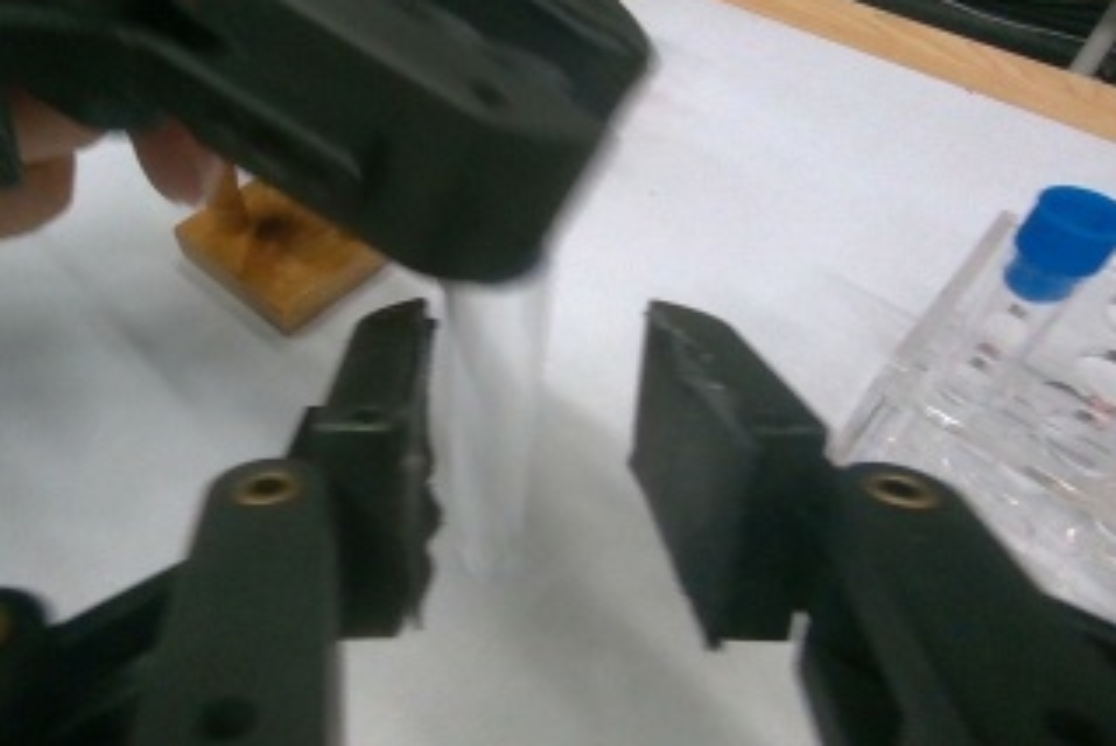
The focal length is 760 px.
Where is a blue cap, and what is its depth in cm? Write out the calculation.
Location: (1075, 229)
Endpoints: (1031, 215), (1094, 271)
Size in pixels = sqrt((1094 - 1031)^2 + (271 - 215)^2) = 84 px
True size ≈ 1.5 cm
Depth = focal length * true size / size in pixels = 760 * 1.5 / 84 = 13.6 cm
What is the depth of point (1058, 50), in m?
1.54
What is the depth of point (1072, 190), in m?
0.15
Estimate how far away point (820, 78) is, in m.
0.39
